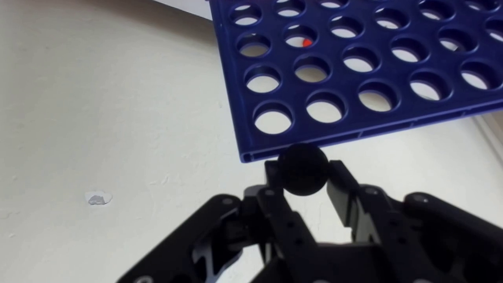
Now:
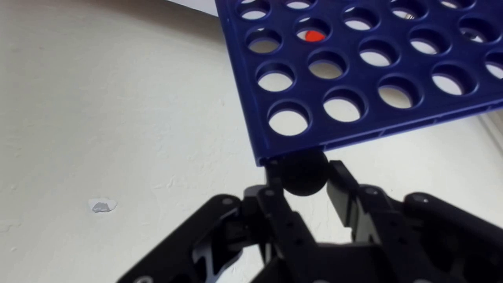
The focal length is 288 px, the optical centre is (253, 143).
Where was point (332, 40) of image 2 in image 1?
[318, 46]
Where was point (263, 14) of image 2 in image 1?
[255, 20]
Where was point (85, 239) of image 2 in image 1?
[80, 230]
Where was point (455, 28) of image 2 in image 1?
[434, 38]
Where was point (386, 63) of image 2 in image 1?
[369, 69]
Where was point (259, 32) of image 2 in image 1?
[250, 37]
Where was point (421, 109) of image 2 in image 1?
[398, 112]
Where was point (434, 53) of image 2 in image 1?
[414, 61]
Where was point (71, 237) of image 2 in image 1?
[67, 227]
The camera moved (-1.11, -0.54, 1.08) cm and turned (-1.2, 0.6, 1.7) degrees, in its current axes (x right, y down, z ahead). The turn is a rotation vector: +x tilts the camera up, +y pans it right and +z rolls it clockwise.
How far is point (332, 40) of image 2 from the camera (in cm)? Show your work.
In image 1: (318, 46)
Lens distortion: small
Corrected for the turn = (318, 46) rotated by (1.2, -0.6, -1.7) degrees = (312, 38)
Parallax in x = 312 - 332 = -20 px
Pixels from centre = 312 - 253 = 59 px
Depth = (focal length * move right - pixels from centre * move ahead) / parallax = (288 * (-1.11) - 59 * 1.08) / (-20) = (-319.68 - 63.72) / (-20) = -383.4 / (-20) = 19.2 cm
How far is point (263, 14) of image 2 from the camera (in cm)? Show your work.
In image 1: (255, 20)
Lens distortion: small
Corrected for the turn = (255, 20) rotated by (1.2, -0.6, -1.7) degrees = (248, 13)
Parallax in x = 248 - 263 = -15 px
Pixels from centre = 248 - 253 = -5 px
Depth = (focal length * move right - pixels from centre * move ahead) / parallax = (288 * (-1.11) - (-5) * 1.08) / (-15) = (-319.68 - (-5.4)) / (-15) = -314.28 / (-15) = 21.0 cm
